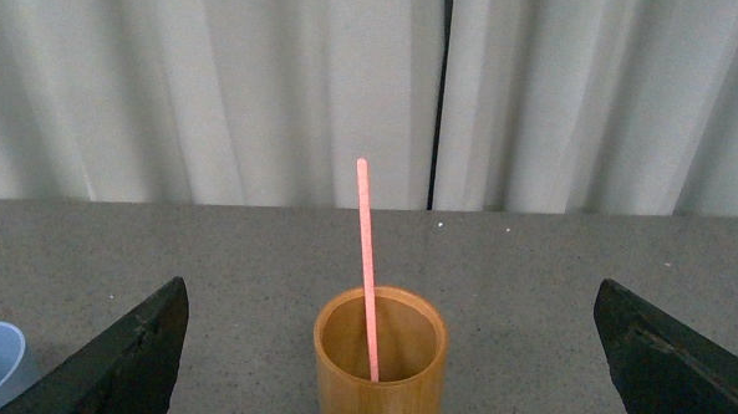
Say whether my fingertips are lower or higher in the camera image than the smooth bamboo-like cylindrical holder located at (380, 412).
Higher

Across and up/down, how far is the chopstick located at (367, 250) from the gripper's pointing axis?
Right by 0.8 centimetres, down by 12.5 centimetres

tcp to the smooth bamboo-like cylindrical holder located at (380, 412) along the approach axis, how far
Roughly 9.7 centimetres

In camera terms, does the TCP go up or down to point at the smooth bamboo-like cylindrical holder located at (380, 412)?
Down

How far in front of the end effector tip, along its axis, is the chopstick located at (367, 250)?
Roughly 17.4 centimetres

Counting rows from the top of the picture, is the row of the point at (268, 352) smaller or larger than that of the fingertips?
Larger

